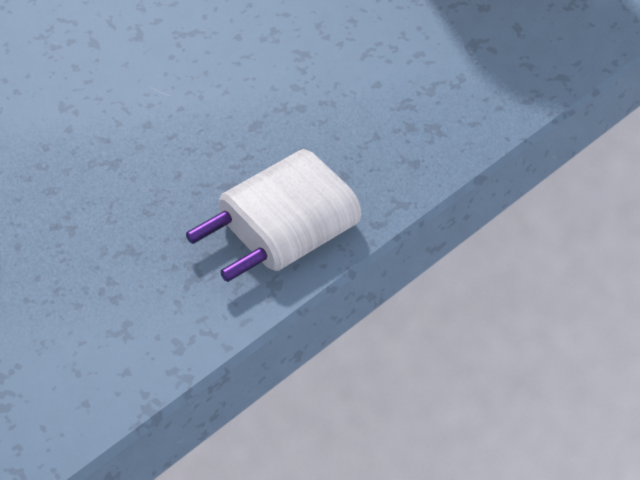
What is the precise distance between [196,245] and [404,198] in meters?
0.07

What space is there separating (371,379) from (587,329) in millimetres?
217

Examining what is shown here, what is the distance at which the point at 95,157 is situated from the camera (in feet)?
1.39

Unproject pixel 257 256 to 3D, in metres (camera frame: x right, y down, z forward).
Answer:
(-0.019, 0.005, 0.382)

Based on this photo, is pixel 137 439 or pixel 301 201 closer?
pixel 137 439

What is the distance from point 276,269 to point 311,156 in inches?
1.58

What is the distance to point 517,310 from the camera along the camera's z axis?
122.1 centimetres

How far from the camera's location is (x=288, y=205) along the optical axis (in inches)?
15.24

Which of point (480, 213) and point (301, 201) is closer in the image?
point (301, 201)

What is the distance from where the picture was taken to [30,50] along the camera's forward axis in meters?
0.46

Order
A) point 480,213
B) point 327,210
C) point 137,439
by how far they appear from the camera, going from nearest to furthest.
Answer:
point 137,439 → point 327,210 → point 480,213

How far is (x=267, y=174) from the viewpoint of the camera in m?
0.40

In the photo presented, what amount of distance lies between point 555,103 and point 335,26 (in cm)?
8.7

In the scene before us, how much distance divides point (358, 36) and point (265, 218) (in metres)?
0.11

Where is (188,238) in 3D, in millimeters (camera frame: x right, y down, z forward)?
(-41, 0, 389)

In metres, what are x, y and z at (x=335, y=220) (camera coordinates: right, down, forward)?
(0.005, -0.006, 0.388)

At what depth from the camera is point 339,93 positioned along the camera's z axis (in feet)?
1.45

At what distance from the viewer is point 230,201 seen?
389mm

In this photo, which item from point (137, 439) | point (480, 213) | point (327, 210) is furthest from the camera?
point (480, 213)

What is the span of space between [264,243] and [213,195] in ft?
0.13

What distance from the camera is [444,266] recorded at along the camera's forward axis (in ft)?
4.12

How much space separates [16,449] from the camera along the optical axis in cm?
35.1
